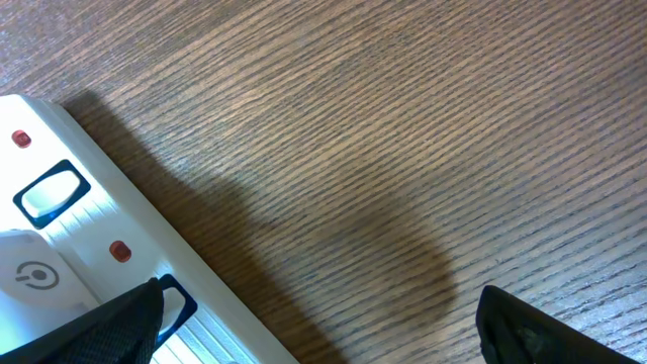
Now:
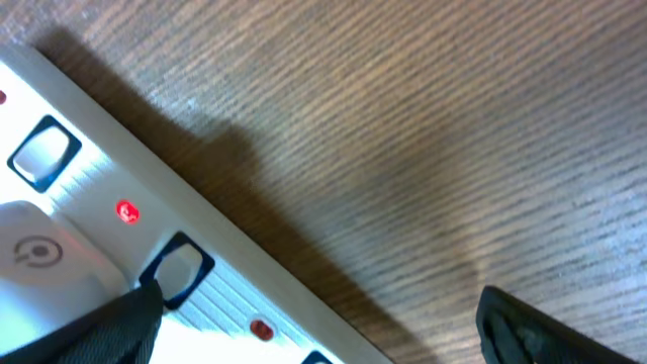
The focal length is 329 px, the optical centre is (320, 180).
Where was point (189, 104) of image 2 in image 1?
[180, 164]
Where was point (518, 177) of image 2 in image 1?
[451, 236]
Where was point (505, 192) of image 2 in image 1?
[443, 249]
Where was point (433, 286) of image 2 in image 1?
[386, 338]
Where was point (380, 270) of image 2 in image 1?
[338, 321]
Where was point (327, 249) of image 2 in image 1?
[292, 299]
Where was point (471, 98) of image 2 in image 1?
[412, 171]
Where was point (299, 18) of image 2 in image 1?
[280, 104]
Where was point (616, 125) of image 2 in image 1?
[519, 197]
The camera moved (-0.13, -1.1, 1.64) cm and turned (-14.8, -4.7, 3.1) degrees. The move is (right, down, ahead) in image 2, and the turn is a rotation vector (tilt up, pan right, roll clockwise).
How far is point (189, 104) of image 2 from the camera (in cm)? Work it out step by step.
Same point in image 1: (180, 164)
Lens distortion: small
With the camera's turn undone = (180, 164) rotated by (14.8, 4.7, -3.1) degrees = (203, 85)
Disparity in y = 85 - 104 = -19 px
Pixels from centre = 85 - 180 = -95 px
Depth = (focal length * move down - pixels from centre * move ahead) / disparity = (329 * (-1.1) - (-95) * 1.64) / (-19) = (-361.9 - (-155.8)) / (-19) = -206.1 / (-19) = 10.8 cm
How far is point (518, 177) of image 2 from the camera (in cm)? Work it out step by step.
Same point in image 1: (451, 236)
Lens distortion: small
With the camera's turn undone = (451, 236) rotated by (14.8, 4.7, -3.1) degrees = (483, 143)
Disparity in x = 483 - 518 = -35 px
Pixels from centre = 483 - 320 = 163 px
Depth = (focal length * move right - pixels from centre * move ahead) / disparity = (329 * (-0.13) - 163 * 1.64) / (-35) = (-42.77 - 267.32) / (-35) = -310.09 / (-35) = 8.9 cm
